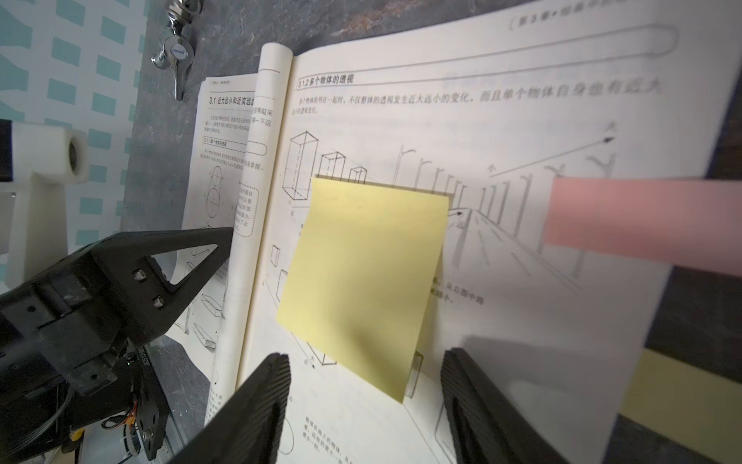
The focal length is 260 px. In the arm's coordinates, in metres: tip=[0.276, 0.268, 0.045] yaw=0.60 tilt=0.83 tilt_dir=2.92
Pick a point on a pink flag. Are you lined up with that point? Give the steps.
Pink flag: at (642, 220)
Spot straight below the gripper: (396, 356)
Error right in the picture ≈ 0.079 m
Error up in the picture ≈ 0.049 m
Picture right, in the arm's axes = (cos(yaw), sin(yaw)) = (cos(0.60), sin(0.60)) = (0.825, 0.565)
Picture up, in the arm's axes = (-sin(yaw), cos(yaw)) = (-0.565, 0.825)
Move = error right × picture right + error up × picture up = 0.079 × (0.825, 0.565) + 0.049 × (-0.565, 0.825) = (0.037, 0.085) m
Target = tip + move = (0.276, 0.268) + (0.037, 0.085) = (0.313, 0.353) m
Length of the move = √(0.037² + 0.085²) = 0.093 m
Lined up (within 0.02 m)? 0.093 ≥ 0.02, so no
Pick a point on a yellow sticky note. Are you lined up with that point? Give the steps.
Yellow sticky note: at (365, 273)
Spot straight below the gripper: (396, 356)
Error right in the picture ≈ -0.016 m
Error up in the picture ≈ 0.033 m
Picture right, in the arm's axes = (cos(yaw), sin(yaw)) = (cos(0.60), sin(0.60)) = (0.825, 0.565)
Picture up, in the arm's axes = (-sin(yaw), cos(yaw)) = (-0.565, 0.825)
Move = error right × picture right + error up × picture up = -0.016 × (0.825, 0.565) + 0.033 × (-0.565, 0.825) = (-0.032, 0.018) m
Target = tip + move = (0.276, 0.268) + (-0.032, 0.018) = (0.244, 0.286) m
Length of the move = √((-0.032)² + 0.018²) = 0.037 m
Lined up (within 0.02 m)? 0.037 ≥ 0.02, so no
